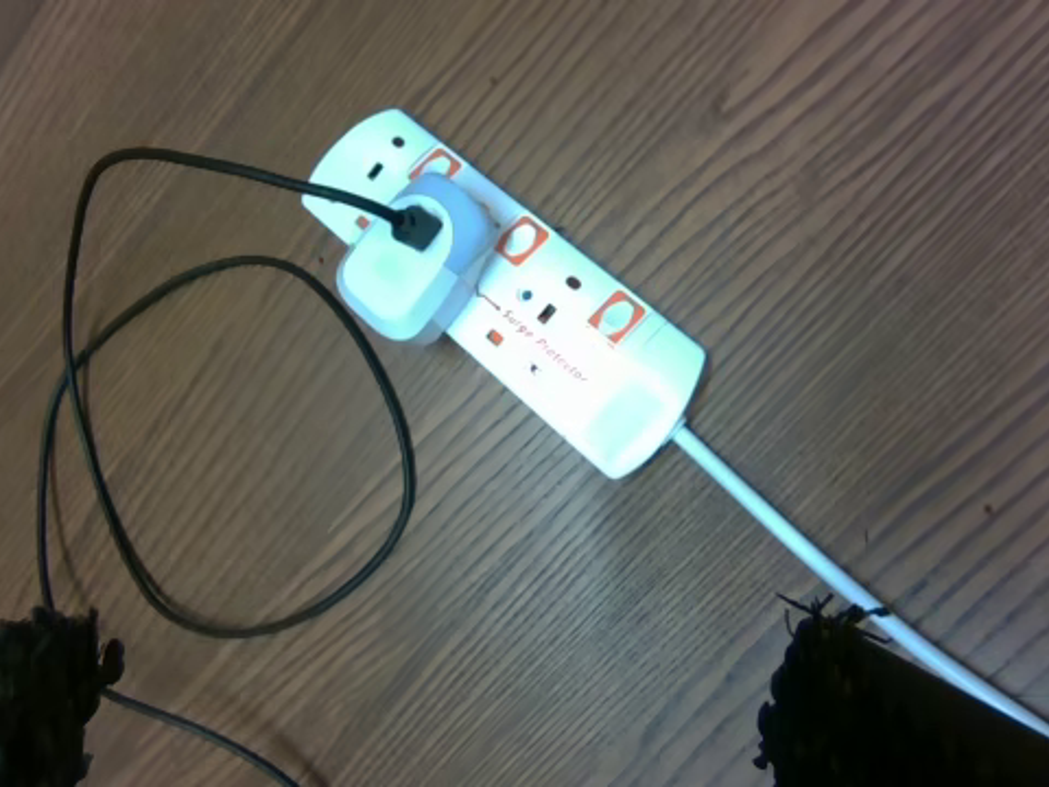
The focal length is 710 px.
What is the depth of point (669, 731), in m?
0.304
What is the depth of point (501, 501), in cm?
33.3
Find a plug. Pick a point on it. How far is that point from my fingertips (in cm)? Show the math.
Where the fingertips would meet: at (442, 651), depth: about 9.5 cm
Plug: at (414, 263), depth: about 29.0 cm
Forward = object depth - fingertip depth = 29.0 - 9.5 = 19.5 cm
Right of the fingertips: about -1.2 cm
Down from the fingertips: about -8.7 cm
Straight-line distance = sqrt(forward^2 + right^2 + down^2) = sqrt(19.5^2 + (-1.2)^2 + (-8.7)^2) = 21.4 cm
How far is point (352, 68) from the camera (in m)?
0.371
